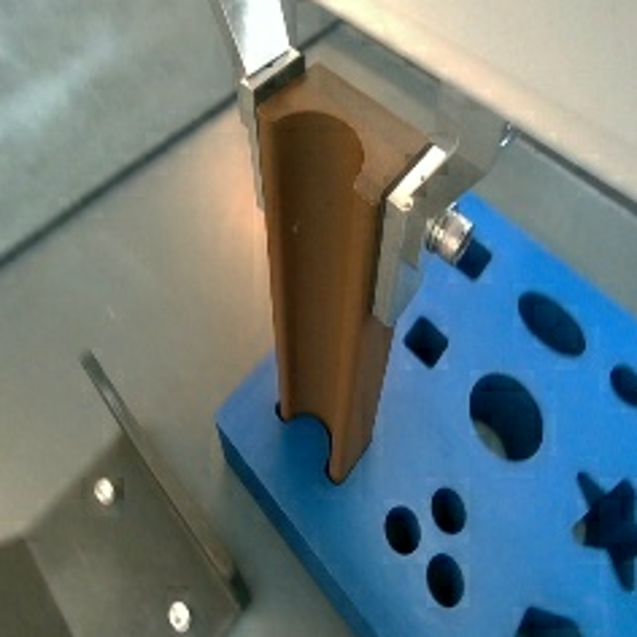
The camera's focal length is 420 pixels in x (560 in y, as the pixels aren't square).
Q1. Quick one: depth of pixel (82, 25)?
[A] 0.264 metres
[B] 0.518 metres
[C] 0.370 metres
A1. [C] 0.370 metres

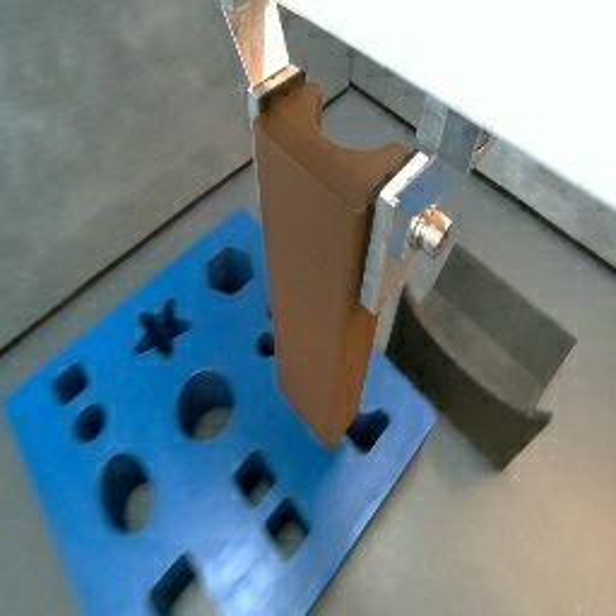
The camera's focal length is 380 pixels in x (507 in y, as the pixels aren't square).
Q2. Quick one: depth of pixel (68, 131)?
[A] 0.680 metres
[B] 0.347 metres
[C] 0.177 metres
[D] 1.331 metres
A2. [B] 0.347 metres

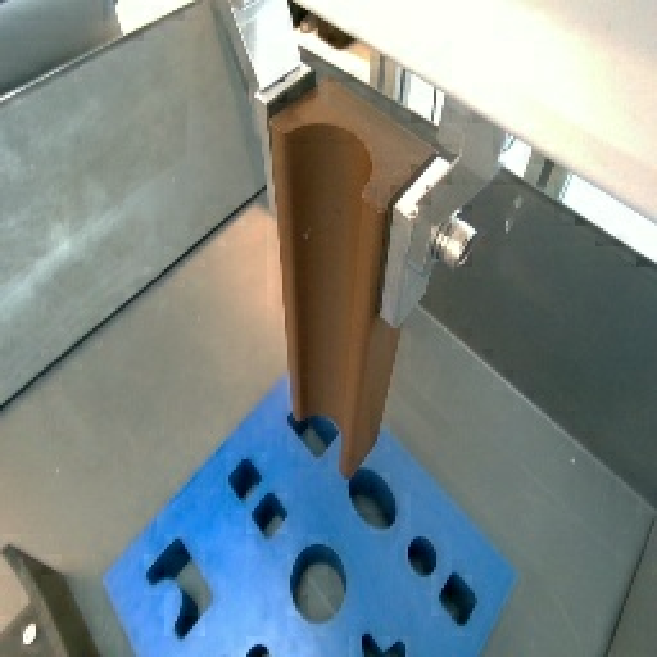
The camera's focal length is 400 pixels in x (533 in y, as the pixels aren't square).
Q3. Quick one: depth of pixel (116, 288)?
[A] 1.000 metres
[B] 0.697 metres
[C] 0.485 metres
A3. [C] 0.485 metres

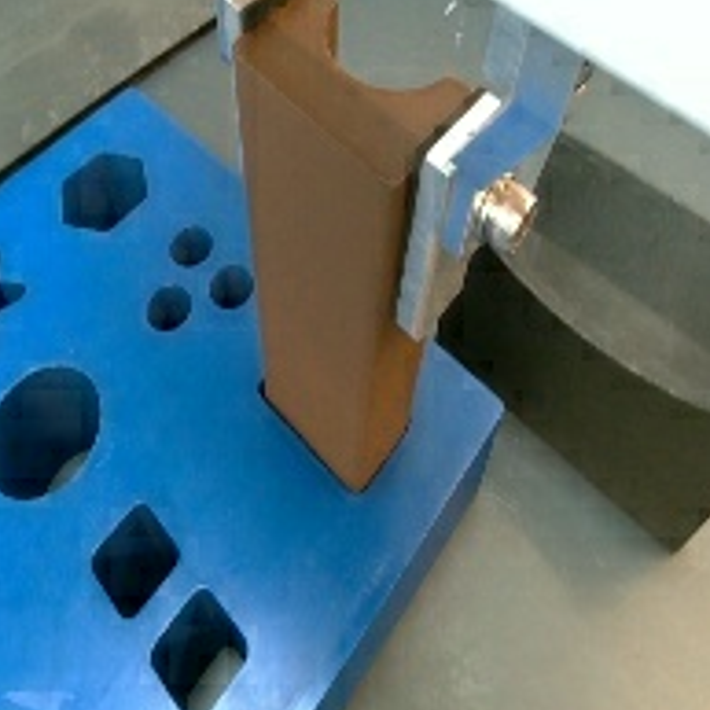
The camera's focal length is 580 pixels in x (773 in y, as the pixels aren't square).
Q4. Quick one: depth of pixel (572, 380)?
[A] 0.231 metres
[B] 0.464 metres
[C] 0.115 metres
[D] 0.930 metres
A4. [A] 0.231 metres

